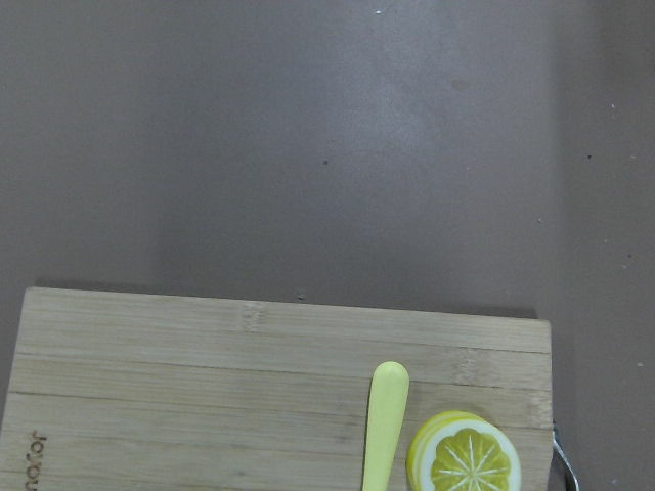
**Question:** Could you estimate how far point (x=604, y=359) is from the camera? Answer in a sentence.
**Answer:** Point (x=604, y=359) sits about 30.9 cm away.

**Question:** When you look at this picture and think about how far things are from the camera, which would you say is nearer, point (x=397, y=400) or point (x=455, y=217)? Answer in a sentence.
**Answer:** Point (x=397, y=400) is the nearer one.

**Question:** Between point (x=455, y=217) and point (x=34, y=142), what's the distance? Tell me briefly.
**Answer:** Roughly 29.7 cm.

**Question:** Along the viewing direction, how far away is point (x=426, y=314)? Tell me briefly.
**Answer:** 29.7 cm, roughly.

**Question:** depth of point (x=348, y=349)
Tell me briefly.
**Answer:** About 29.4 cm from the camera.

